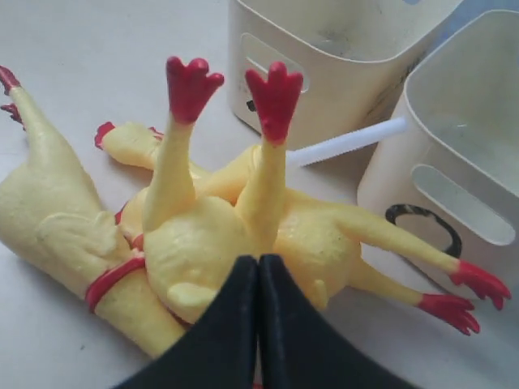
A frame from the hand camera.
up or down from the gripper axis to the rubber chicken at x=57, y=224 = Down
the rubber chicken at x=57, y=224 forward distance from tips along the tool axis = 14.1 cm
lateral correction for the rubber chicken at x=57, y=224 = Left
